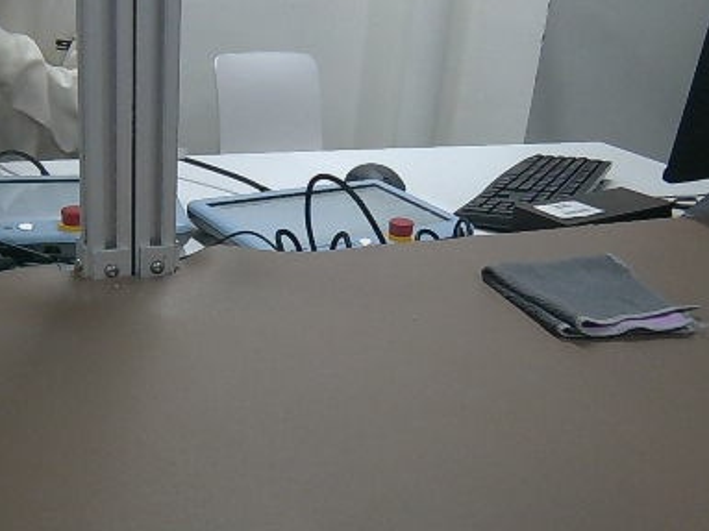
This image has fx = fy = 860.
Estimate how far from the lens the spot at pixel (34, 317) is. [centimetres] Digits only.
54.5

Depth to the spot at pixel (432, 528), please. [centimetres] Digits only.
38.7

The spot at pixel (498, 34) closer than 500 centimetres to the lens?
Yes

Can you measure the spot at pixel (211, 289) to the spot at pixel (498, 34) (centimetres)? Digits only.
201.4

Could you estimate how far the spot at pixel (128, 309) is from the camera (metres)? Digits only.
0.568

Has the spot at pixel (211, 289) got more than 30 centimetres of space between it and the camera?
Yes

